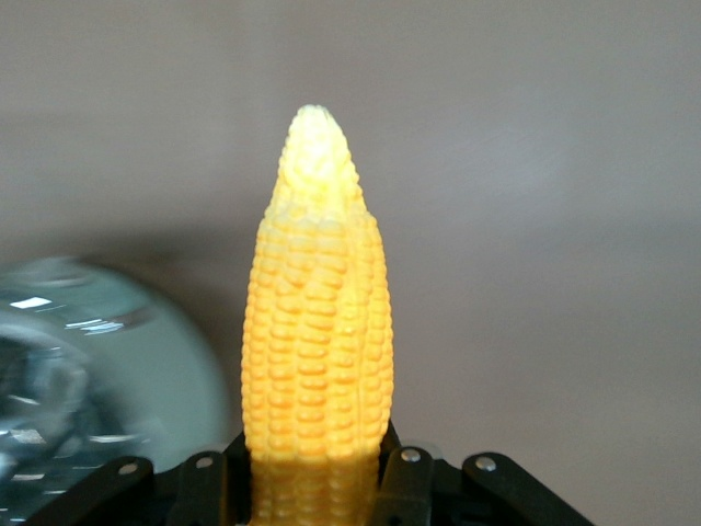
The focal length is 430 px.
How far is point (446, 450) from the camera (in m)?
0.40
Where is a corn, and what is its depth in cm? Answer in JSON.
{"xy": [318, 382], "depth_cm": 11.5}
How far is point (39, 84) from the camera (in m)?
0.35
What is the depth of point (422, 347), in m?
0.38
